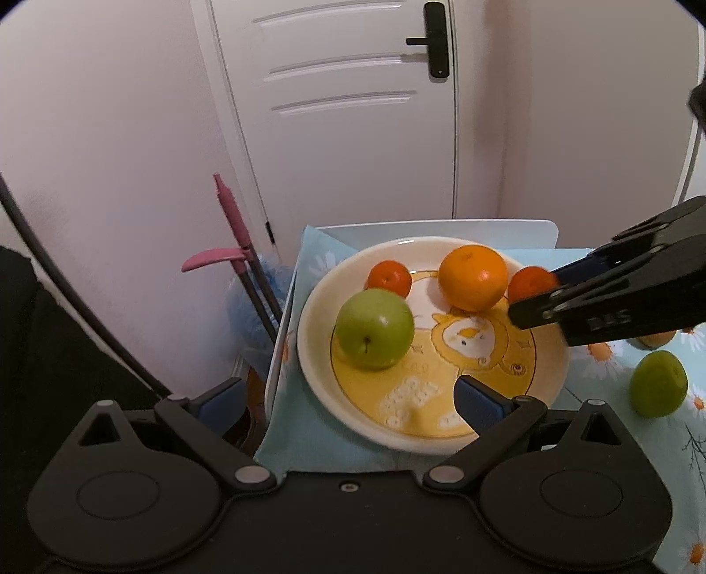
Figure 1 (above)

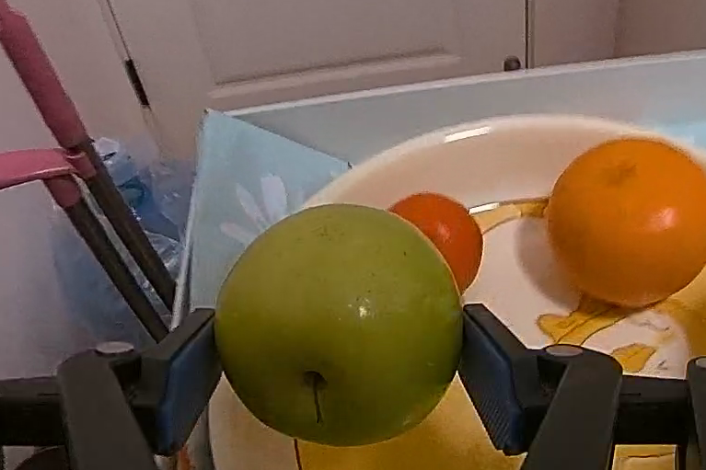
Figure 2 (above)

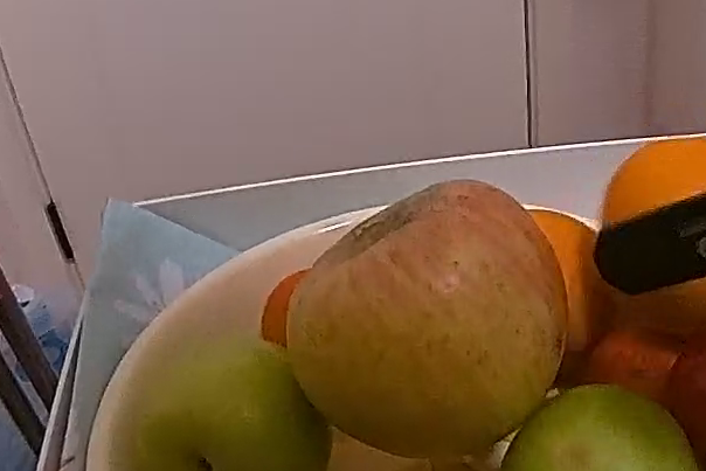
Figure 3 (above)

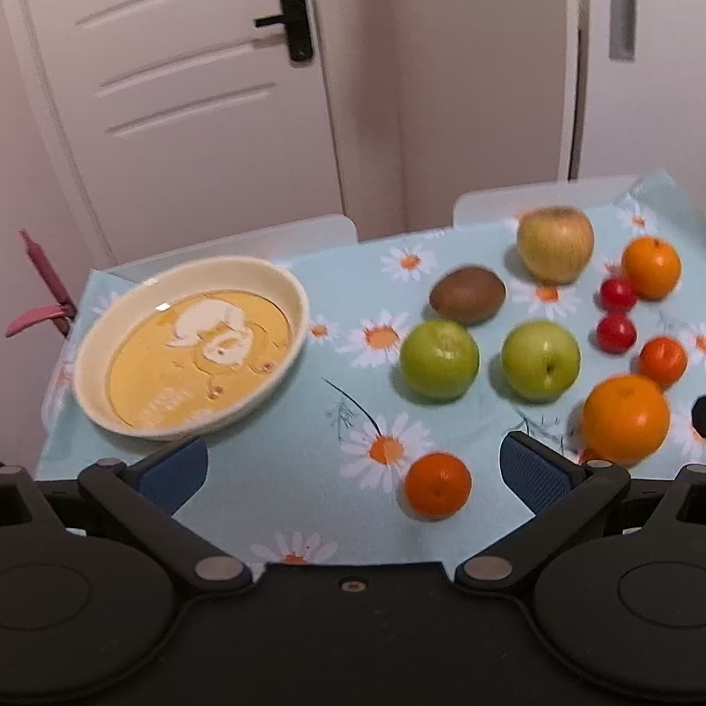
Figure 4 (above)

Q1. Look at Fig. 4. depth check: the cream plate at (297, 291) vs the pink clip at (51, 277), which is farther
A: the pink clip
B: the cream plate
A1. A

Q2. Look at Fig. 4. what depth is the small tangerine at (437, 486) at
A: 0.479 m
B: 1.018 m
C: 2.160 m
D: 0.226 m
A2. D

